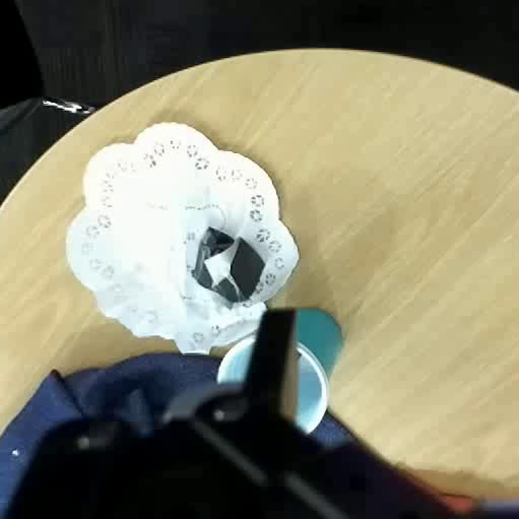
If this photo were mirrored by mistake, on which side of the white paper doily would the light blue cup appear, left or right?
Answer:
left
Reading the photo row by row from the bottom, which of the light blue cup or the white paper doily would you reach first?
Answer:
the light blue cup
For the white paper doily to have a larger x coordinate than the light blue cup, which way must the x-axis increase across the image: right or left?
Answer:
left
